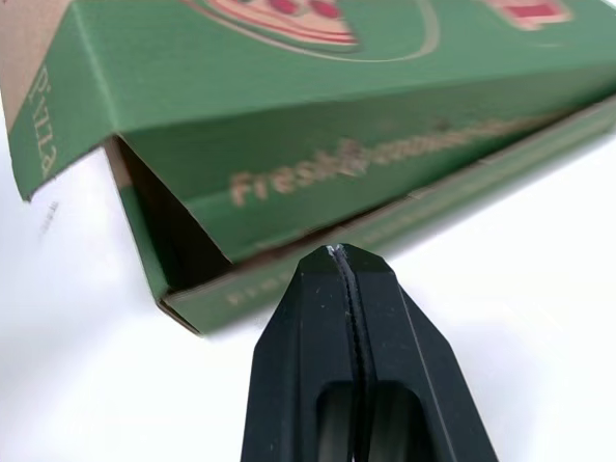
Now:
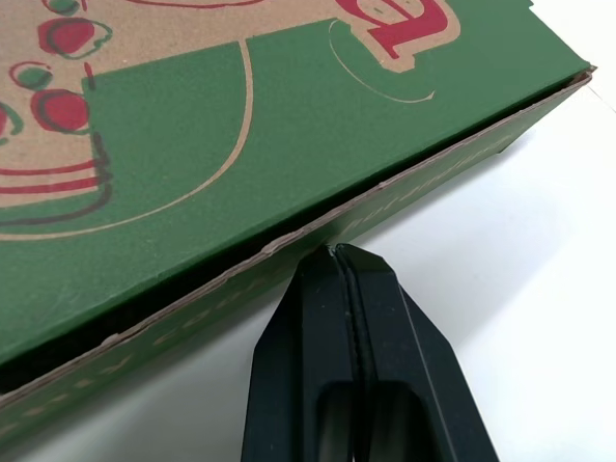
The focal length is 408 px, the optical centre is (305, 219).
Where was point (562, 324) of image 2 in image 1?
out of view
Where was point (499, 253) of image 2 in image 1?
out of view
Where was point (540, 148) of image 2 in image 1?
out of view
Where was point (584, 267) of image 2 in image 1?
out of view
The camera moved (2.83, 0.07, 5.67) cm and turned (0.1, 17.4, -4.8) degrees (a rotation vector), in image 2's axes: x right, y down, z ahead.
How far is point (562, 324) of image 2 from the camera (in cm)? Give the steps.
In image 1: out of view, so can't triangulate
Depth by eye ≈ 14.0 cm
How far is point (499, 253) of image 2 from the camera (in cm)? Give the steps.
In image 1: out of view, so can't triangulate
Depth by eye ≈ 14.6 cm
